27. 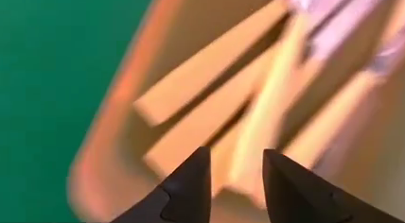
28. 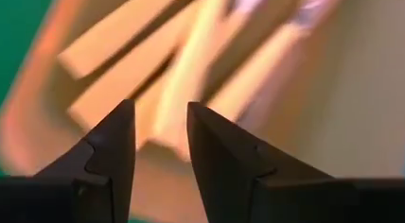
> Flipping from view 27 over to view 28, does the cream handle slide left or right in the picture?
Left
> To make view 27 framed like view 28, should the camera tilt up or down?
Down
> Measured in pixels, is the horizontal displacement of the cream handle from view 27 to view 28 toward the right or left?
Left
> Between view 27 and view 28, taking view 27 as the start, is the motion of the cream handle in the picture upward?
Yes
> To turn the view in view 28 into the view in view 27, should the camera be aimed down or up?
Up
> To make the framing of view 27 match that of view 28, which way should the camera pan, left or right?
Right
